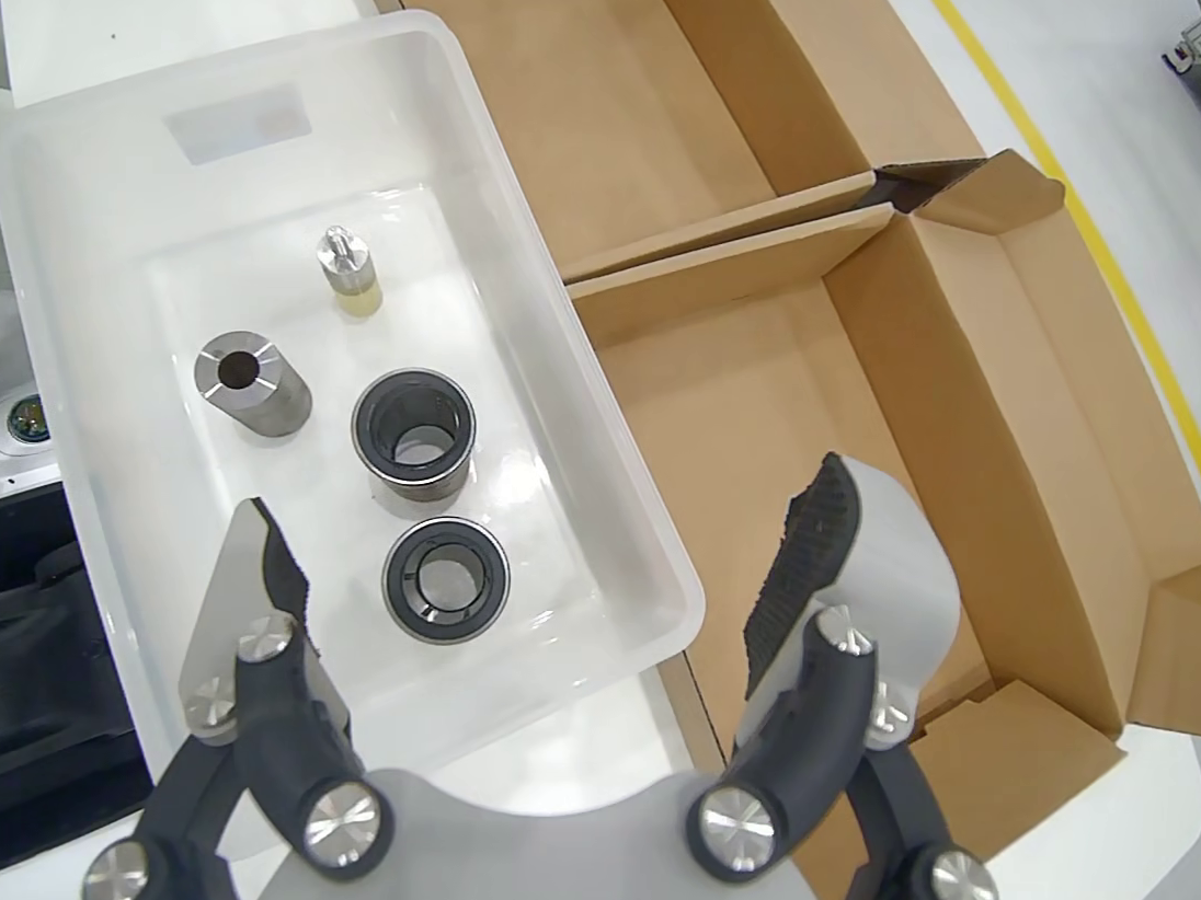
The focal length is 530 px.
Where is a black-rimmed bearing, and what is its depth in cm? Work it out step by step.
Position in the image: (447, 574)
Edges: (446, 517), (446, 643)
Span in pixels = 643 - 517 = 126 px
Actual span: about 5.1 cm
Distance from the camera = focal length * actual span / span in pixels = 530 * 5.1 / 126 = 21.5 cm
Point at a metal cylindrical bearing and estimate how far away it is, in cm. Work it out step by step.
Position in the image: (243, 373)
Edges: (203, 349), (308, 415)
Span in pixels = sqrt((308 - 203)^2 + (415 - 349)^2) = 124 px
Actual span: about 5.6 cm
Distance from the camera = focal length * actual span / span in pixels = 530 * 5.6 / 124 = 23.9 cm
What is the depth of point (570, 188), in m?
0.333
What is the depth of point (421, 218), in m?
0.315
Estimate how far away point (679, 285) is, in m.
0.278
